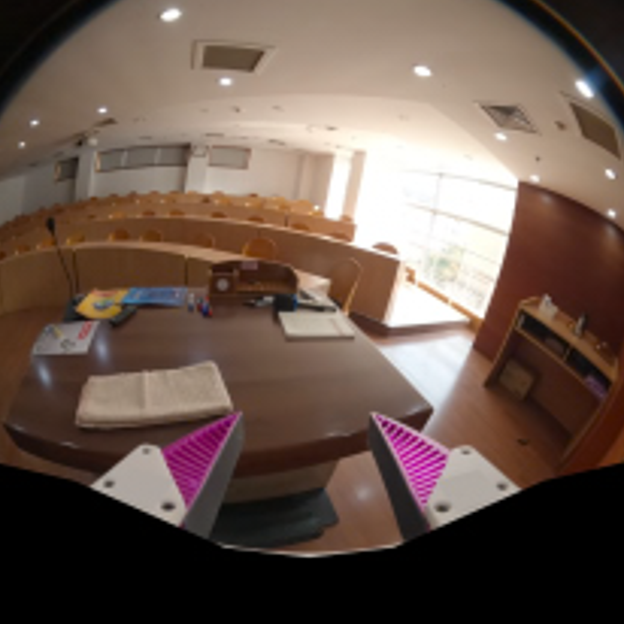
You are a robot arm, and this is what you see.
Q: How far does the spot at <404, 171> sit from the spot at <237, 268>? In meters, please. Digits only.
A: 5.48
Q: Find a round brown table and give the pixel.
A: <274, 389>
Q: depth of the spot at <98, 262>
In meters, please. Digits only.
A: 2.21
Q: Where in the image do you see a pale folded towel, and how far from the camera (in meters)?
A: <156, 395>, 0.51 metres
